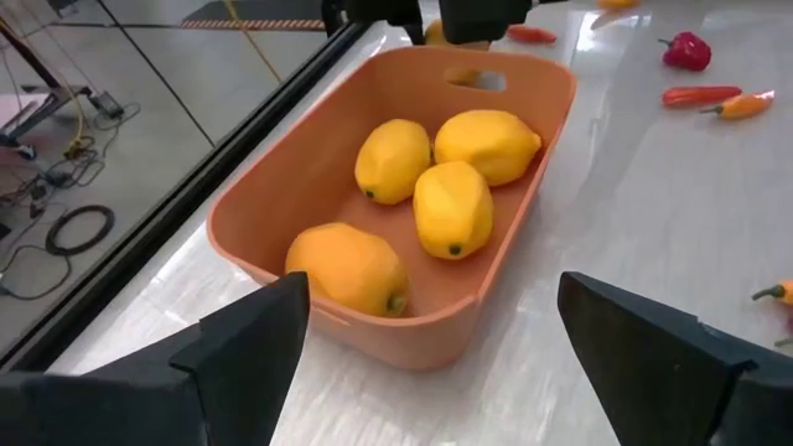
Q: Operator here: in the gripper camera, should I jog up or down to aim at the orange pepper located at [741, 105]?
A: up
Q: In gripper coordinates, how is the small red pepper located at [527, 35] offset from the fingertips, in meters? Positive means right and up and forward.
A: (0.125, 0.102, 0.375)
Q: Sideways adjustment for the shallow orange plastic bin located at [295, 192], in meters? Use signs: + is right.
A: -0.077
